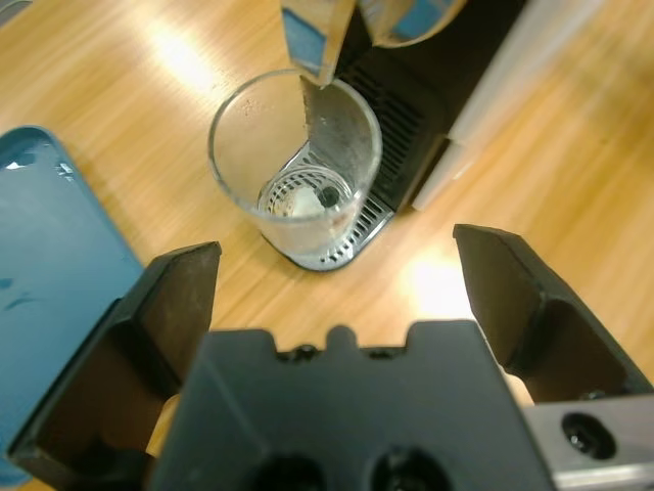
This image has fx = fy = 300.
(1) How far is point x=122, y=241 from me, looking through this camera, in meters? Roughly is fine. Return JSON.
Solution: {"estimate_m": 0.22}
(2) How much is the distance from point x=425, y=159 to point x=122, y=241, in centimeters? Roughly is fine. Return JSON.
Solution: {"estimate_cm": 22}
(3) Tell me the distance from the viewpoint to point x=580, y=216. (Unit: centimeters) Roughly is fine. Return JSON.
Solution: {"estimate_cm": 24}
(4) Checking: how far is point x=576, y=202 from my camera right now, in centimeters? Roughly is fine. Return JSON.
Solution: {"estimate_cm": 24}
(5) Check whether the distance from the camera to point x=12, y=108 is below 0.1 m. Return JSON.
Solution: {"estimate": false}
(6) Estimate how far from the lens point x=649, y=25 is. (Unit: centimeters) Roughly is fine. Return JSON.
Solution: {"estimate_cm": 29}
